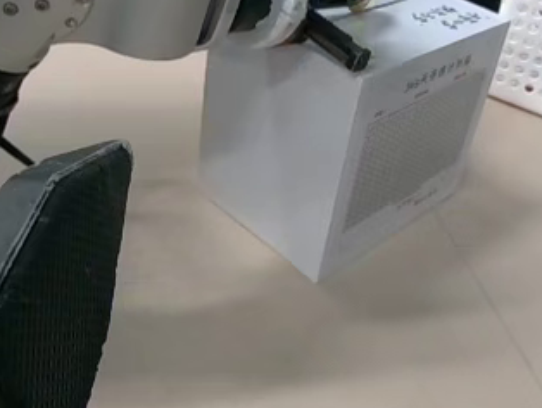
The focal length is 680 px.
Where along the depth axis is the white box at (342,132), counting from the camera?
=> About 34.7 centimetres.
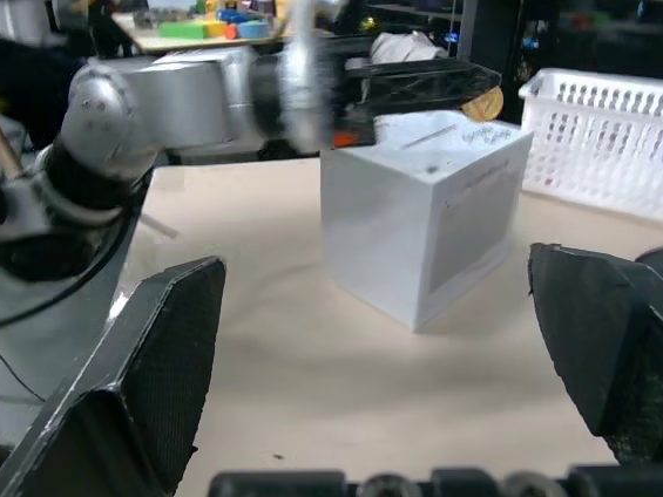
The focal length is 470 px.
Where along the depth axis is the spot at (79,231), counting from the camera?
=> About 32.6 centimetres.
